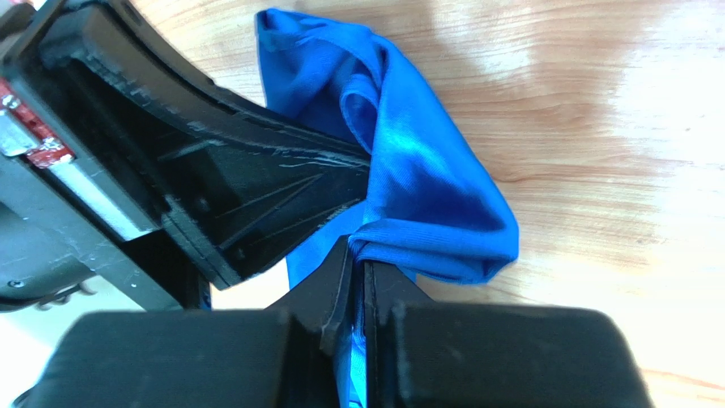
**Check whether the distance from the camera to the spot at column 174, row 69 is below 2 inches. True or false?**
false

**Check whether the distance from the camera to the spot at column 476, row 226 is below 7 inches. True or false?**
true

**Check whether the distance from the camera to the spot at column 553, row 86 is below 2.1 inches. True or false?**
false

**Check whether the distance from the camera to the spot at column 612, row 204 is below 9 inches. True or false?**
true

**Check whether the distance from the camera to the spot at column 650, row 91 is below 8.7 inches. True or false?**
true

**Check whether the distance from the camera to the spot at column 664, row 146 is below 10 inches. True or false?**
true

